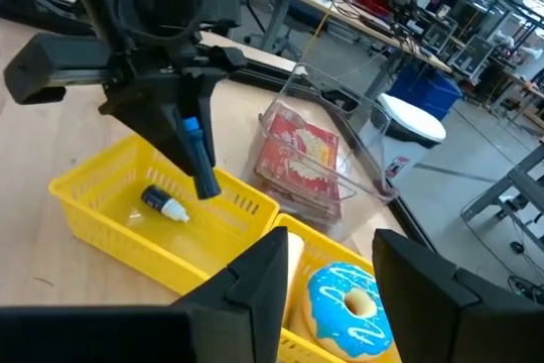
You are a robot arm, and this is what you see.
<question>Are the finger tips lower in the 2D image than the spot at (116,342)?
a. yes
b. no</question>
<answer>b</answer>
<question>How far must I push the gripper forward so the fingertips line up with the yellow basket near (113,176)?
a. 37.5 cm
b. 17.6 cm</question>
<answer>b</answer>
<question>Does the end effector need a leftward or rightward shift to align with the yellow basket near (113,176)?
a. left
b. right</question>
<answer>a</answer>
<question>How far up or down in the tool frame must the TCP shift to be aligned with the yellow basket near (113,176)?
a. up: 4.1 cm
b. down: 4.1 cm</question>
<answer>b</answer>
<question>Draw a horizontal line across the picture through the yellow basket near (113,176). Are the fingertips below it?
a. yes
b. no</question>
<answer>a</answer>
